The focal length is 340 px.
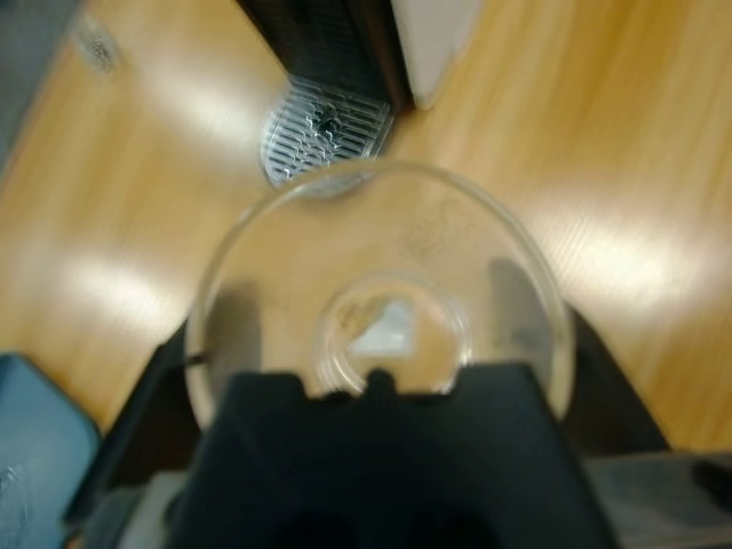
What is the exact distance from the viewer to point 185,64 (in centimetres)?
30.9

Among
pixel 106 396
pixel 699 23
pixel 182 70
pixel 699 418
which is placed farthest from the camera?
pixel 182 70

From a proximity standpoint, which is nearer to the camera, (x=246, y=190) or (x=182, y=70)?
(x=246, y=190)

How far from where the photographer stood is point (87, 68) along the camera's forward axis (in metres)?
0.345

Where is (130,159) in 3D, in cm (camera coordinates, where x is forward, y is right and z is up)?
(31.1, -22.4, 12.6)

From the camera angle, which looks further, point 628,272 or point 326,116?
point 326,116

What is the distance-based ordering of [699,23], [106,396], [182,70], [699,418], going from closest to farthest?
[699,418] → [699,23] → [106,396] → [182,70]

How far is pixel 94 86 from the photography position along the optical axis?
33.8 cm

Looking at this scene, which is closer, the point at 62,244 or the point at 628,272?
the point at 628,272

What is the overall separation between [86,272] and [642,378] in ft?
1.427

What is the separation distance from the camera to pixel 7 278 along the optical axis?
0.334 meters

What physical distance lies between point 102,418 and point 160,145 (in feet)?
0.789

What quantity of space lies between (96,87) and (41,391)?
0.301 meters

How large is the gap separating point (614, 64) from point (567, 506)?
0.282 m

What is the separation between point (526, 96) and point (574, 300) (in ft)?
0.459

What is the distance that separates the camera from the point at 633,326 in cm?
19.5

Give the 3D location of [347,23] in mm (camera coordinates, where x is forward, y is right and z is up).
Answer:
(163, -13, 132)

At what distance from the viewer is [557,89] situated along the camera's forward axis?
223 millimetres

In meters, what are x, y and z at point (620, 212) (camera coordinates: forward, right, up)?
(0.205, 0.150, 0.051)

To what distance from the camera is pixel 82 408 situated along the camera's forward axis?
11.27 inches

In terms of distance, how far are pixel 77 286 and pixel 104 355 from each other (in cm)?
7.4

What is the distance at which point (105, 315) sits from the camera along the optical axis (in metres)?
0.294

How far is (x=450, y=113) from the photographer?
24.0 centimetres
